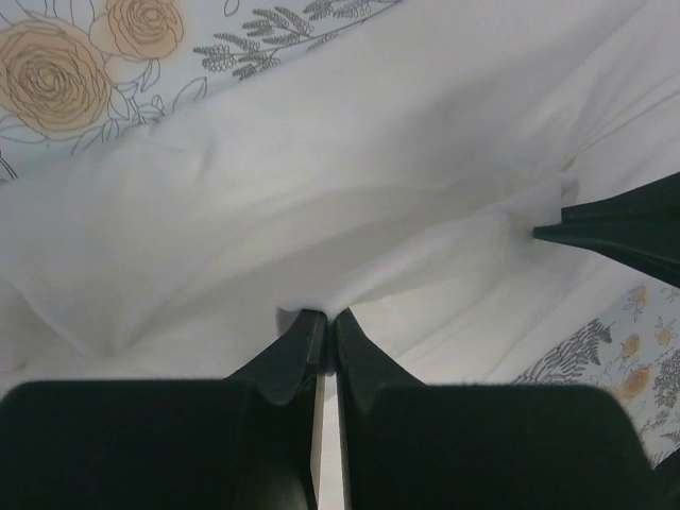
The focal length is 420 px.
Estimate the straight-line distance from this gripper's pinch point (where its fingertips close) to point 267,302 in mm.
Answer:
58

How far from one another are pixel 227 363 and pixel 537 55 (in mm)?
227

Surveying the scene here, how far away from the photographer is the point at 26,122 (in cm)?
15.3

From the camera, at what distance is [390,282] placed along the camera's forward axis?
0.689 feet

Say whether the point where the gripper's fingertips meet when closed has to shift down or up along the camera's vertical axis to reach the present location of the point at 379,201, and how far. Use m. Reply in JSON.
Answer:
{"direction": "up", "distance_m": 0.047}

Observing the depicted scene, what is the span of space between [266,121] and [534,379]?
25.0cm

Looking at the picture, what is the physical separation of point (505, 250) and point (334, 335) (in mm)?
159

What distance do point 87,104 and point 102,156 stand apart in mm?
20

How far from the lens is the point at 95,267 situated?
0.168 meters

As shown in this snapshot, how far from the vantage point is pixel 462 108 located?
214mm

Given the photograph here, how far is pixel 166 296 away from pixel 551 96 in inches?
8.94

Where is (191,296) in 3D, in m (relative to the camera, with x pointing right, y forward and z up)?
(-0.062, 0.186, -0.017)

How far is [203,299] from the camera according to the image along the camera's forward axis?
0.189 m

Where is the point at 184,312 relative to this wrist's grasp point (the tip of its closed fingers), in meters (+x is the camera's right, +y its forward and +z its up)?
(-0.065, 0.038, -0.006)

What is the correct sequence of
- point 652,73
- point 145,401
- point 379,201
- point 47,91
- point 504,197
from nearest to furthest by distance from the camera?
point 145,401 < point 47,91 < point 379,201 < point 504,197 < point 652,73

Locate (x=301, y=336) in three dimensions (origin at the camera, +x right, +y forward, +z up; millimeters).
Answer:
(-8, 105, -19)

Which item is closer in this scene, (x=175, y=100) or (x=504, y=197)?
(x=175, y=100)

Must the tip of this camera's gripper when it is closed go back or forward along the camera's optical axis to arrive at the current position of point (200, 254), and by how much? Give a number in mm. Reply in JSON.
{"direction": "forward", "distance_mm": 32}

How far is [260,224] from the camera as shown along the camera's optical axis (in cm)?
19.0

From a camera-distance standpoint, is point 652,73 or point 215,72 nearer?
point 215,72

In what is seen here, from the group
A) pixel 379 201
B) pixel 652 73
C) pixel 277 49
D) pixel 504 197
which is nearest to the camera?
pixel 277 49

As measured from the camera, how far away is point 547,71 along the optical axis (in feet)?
0.738

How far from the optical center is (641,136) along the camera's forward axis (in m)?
0.266

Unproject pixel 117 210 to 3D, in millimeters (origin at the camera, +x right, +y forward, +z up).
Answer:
(-86, 166, 19)

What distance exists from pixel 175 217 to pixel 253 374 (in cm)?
11.3

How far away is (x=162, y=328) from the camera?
0.185m

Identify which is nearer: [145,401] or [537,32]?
[145,401]
